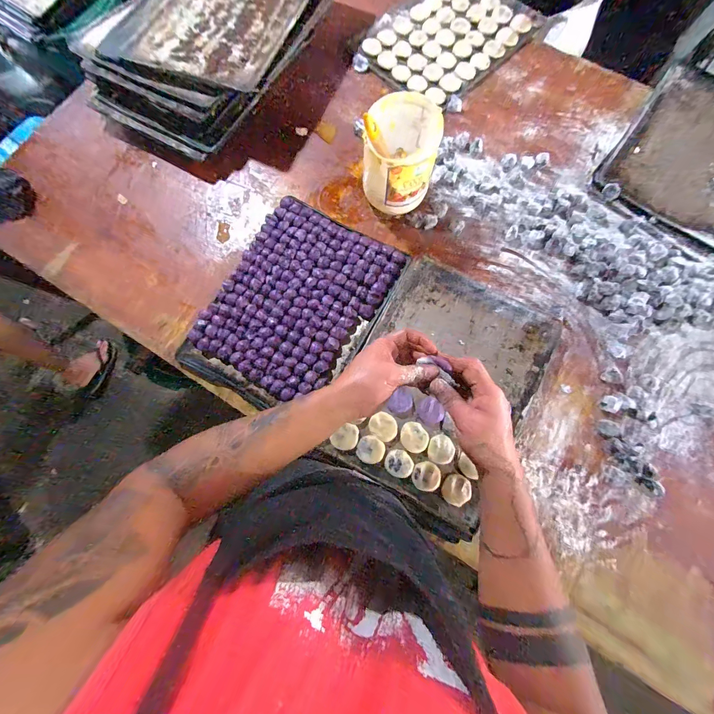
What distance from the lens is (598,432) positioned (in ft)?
2.050

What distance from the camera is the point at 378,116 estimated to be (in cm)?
59.5

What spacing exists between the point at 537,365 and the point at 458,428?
36.9 centimetres

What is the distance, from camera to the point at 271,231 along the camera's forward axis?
2.287 feet

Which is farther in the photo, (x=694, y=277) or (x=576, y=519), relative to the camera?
(x=694, y=277)

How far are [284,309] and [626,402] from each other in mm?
709

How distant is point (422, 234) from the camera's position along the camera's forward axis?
2.321ft

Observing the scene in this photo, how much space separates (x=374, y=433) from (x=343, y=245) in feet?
1.346

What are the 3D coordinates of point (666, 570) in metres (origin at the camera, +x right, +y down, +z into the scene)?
(0.658, 0.453, 0.655)

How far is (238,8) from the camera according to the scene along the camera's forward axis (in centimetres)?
74.5

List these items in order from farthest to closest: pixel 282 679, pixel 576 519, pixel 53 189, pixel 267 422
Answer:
pixel 53 189 > pixel 576 519 > pixel 267 422 > pixel 282 679

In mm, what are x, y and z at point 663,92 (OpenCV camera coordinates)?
(769, -662, 774)

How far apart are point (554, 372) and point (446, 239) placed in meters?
0.370

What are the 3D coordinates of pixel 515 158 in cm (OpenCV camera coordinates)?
(37.2, -46.8, 72.6)

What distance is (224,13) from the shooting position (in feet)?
2.416

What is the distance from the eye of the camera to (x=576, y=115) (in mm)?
798

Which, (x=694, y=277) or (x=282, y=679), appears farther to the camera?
(x=694, y=277)

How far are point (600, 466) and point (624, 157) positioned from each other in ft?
2.359

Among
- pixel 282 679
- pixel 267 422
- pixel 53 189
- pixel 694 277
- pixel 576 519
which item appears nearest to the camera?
pixel 282 679

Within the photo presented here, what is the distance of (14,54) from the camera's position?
1.352 metres

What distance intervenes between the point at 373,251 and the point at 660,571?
3.041ft

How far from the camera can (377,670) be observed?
8.04 inches

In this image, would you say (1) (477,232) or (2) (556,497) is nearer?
(2) (556,497)
